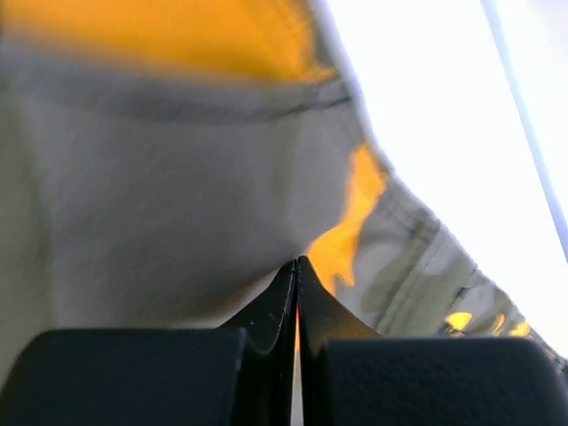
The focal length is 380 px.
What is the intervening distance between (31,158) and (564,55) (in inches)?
10.79

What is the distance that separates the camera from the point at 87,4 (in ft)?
0.341

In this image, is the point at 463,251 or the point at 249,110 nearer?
the point at 249,110

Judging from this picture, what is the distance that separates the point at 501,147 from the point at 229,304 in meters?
0.193

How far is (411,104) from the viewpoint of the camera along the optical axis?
0.178 metres

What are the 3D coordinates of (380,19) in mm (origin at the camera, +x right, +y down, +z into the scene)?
(40, -81, 156)

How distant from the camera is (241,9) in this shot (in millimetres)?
124

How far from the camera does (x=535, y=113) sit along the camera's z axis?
24.3 cm

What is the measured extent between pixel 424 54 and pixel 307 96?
72mm

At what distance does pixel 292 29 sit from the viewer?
135mm

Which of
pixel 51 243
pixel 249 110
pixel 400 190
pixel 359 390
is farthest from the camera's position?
pixel 400 190

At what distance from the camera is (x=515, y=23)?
0.203 m

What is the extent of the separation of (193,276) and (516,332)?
0.938 feet

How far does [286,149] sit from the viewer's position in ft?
0.470

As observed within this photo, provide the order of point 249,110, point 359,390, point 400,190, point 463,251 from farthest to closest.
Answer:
1. point 463,251
2. point 400,190
3. point 249,110
4. point 359,390

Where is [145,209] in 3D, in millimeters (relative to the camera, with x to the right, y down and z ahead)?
(-45, -1, 122)

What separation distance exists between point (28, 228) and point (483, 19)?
216 mm

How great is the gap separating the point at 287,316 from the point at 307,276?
0.101ft

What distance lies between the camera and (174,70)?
119mm

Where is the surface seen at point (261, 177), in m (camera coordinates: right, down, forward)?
(-0.008, -0.013, 0.141)

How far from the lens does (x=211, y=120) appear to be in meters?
0.127

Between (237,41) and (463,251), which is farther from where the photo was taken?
(463,251)

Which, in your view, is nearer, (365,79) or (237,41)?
(237,41)
